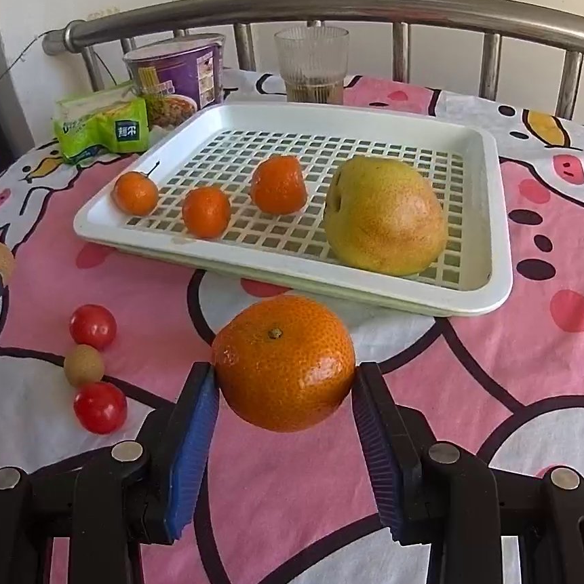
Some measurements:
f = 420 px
Give your best guess for how wide the big yellow pear is. 2.9 inches wide.
What's the actual width across the tangerine near [277, 190]? About 1.6 inches across.
Could you tell me the width of the large orange near [285, 356]? 1.6 inches, roughly.
I want the one farther from the camera, the small brown longan near [85, 368] or the large orange near [285, 356]. the small brown longan
